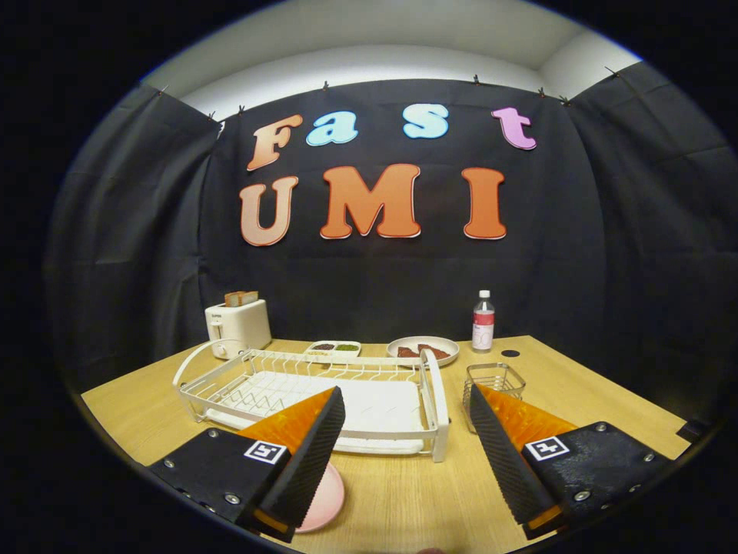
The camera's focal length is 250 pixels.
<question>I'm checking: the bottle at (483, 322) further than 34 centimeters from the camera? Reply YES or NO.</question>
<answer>YES.</answer>
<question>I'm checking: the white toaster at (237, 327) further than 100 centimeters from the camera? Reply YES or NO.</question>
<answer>NO.</answer>
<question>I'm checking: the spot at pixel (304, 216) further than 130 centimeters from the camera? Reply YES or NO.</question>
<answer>NO.</answer>
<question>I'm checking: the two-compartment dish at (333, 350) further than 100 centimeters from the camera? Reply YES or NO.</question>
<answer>NO.</answer>
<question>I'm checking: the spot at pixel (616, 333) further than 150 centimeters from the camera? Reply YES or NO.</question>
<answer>NO.</answer>
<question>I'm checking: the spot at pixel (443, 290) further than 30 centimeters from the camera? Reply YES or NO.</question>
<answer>YES.</answer>
